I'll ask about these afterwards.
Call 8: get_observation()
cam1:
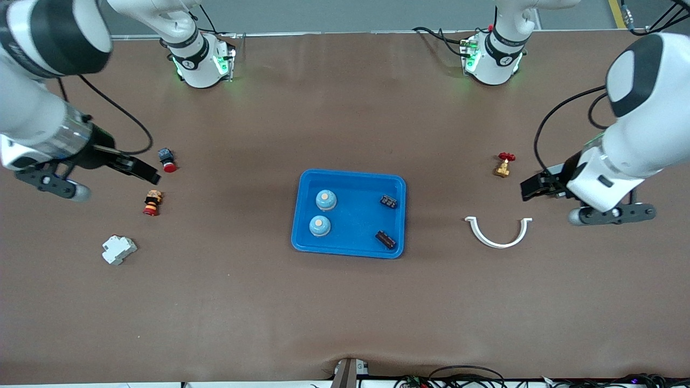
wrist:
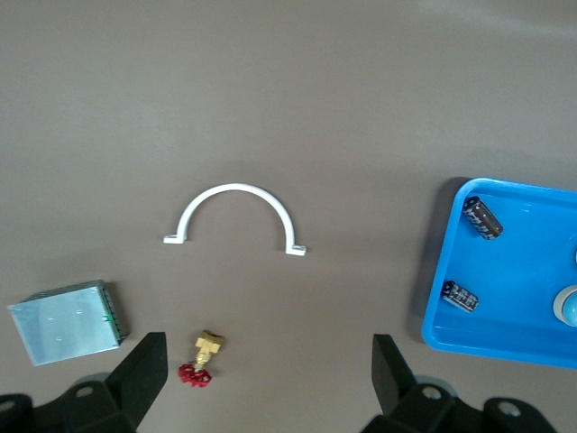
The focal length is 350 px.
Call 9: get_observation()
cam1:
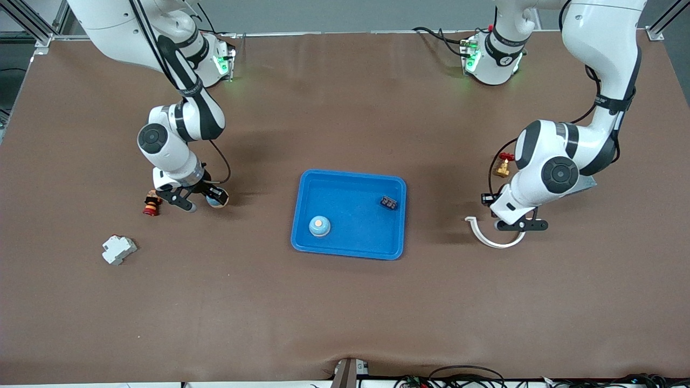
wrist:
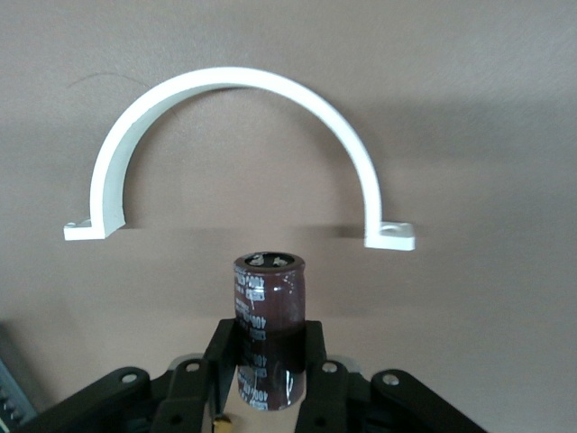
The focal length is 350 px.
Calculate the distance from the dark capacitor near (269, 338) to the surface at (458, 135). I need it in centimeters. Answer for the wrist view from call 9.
14.8 centimetres

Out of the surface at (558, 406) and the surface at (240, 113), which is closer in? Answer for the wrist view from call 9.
The surface at (240, 113)

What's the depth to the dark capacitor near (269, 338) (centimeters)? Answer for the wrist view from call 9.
13.7 centimetres

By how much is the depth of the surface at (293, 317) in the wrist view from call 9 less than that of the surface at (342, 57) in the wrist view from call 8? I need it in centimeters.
32.8 centimetres

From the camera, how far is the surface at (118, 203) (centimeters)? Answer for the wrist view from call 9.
21.1 centimetres

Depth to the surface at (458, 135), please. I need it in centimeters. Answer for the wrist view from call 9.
19.1 centimetres

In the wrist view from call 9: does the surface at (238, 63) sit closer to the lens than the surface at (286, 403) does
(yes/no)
No

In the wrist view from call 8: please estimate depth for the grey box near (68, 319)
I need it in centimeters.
49.2 centimetres

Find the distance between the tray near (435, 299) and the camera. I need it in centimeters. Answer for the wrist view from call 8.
50.4 centimetres

